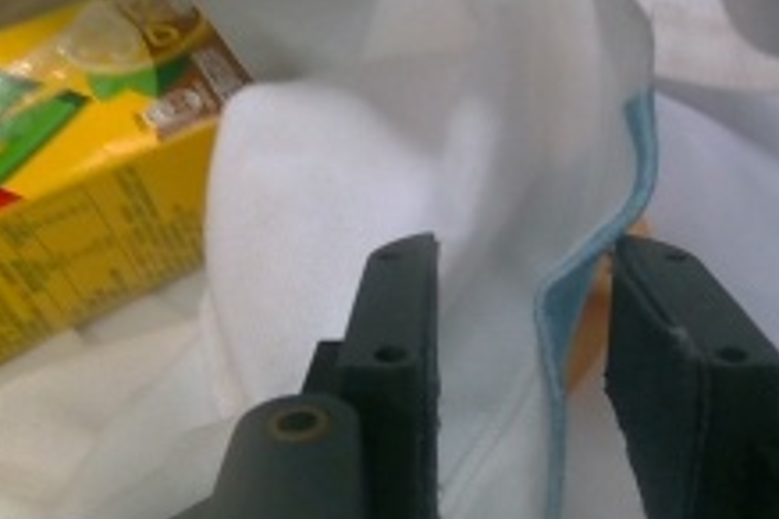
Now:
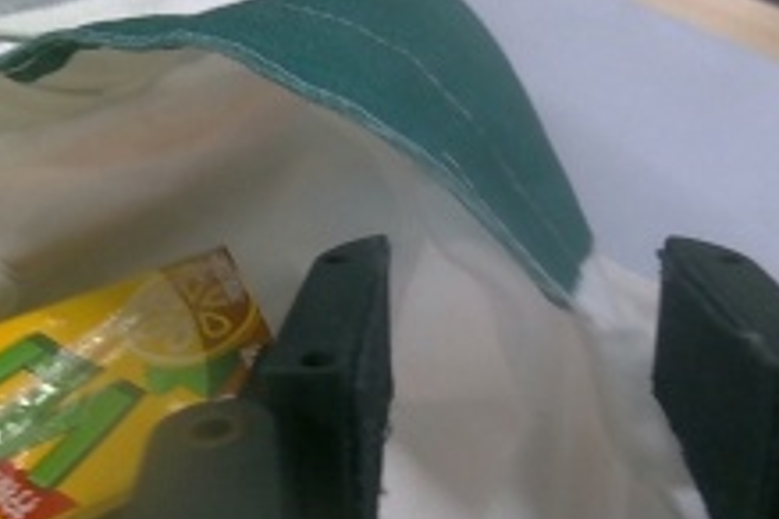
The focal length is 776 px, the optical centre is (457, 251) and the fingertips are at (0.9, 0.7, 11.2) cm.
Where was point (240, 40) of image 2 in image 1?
out of view
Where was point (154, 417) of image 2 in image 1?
[101, 119]
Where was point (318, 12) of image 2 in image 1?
out of view
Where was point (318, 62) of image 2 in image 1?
out of view
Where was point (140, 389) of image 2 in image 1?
[84, 96]
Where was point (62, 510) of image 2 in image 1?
[6, 203]
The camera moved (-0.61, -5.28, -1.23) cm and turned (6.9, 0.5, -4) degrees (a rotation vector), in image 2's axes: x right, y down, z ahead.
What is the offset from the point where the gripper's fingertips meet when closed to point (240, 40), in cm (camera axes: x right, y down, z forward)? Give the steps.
Match in image 1: out of view, so can't triangulate
Depth by eye ~ 14.0 cm
Right of the camera = (x - centre x) * depth / focal length = (240 - 457) * 14.0 / 776 = -3.9 cm
Down from the camera = (y - centre y) * depth / focal length = (40 - 251) * 14.0 / 776 = -3.8 cm
Offset = (right, down, depth) - fingertips = (-3.9, -3.8, 14.0) - (0.9, 0.7, 11.2) = (-4.8, -4.5, 2.8) cm
Would the fingertips close on that exact spot? no
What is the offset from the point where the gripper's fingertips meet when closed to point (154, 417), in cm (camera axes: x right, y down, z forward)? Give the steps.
Match in image 1: (101, 119)
Lens distortion: small
Corrected for the turn = (101, 119) rotated by (-6.9, -0.5, 4) degrees = (105, 189)
Disparity in y = 189 - 417 = -228 px
Pixels from centre = 189 - 251 = -62 px
Depth = (focal length * move down - pixels from centre * move ahead) / disparity = (776 * (-5.28) - (-62) * (-1.23)) / (-228) = (-4097.28 - 76.26) / (-228) = -4173.54 / (-228) = 18.3 cm
Right of the camera = (x - centre x) * depth / focal length = (154 - 457) * 18.3 / 776 = -7.1 cm
Down from the camera = (y - centre y) * depth / focal length = (417 - 251) * 18.3 / 776 = 3.9 cm
Offset = (right, down, depth) - fingertips = (-7.1, 3.9, 18.3) - (0.9, 0.7, 11.2) = (-8.0, 3.2, 7.1) cm
Would the fingertips close on that exact spot? no
